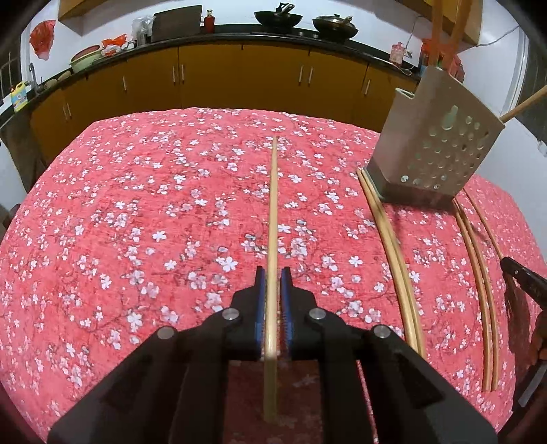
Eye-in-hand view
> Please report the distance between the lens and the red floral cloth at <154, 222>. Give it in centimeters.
14.5
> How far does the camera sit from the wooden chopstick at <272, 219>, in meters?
0.154
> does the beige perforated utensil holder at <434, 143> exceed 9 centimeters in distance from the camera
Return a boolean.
True
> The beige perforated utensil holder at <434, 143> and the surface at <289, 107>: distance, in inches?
47.9
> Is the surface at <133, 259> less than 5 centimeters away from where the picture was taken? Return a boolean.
False
